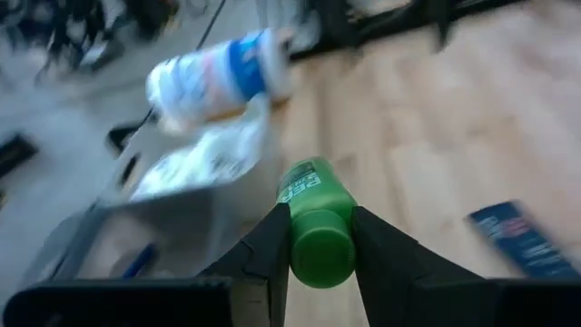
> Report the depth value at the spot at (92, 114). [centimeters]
Roughly 284.8 cm.
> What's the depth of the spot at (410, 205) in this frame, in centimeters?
Roughly 29.1 cm.
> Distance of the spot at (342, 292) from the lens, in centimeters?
Roughly 25.3 cm.
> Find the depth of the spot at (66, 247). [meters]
Roughly 0.309 m.
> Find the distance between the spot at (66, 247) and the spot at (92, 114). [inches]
Roughly 123.1 in.
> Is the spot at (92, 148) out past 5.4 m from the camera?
Nope.
